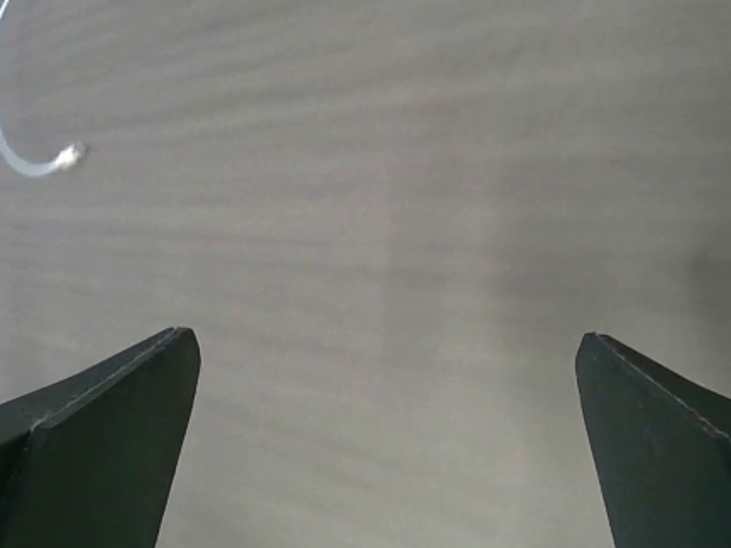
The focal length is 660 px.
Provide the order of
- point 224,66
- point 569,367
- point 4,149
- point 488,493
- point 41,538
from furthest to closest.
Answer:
1. point 4,149
2. point 224,66
3. point 488,493
4. point 569,367
5. point 41,538

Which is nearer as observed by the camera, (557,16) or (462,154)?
(557,16)

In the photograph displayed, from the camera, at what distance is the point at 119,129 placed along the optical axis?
0.415 m

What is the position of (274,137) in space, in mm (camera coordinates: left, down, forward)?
(42, -64, 314)

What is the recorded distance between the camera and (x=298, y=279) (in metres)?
0.304

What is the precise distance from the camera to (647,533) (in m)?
0.106

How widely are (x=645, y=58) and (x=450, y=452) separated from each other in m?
0.151

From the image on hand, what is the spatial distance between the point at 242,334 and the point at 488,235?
0.148 m

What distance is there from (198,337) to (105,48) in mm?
205

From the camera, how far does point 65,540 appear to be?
0.309ft

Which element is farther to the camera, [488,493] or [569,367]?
[488,493]

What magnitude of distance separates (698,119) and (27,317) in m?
0.485

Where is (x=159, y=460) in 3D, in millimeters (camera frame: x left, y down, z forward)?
(40, 36, 130)

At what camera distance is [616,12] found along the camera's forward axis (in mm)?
202

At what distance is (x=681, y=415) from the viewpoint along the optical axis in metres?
0.094

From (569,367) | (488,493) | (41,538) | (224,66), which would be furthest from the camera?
(224,66)

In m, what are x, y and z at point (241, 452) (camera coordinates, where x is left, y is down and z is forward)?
(0.062, 0.089, 0.333)

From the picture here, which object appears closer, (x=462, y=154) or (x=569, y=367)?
(x=569, y=367)

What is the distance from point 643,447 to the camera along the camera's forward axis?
107mm

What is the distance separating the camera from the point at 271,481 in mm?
318

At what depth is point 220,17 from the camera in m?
0.343

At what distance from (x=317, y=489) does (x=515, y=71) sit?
0.636ft

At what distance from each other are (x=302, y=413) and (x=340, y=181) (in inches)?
4.16
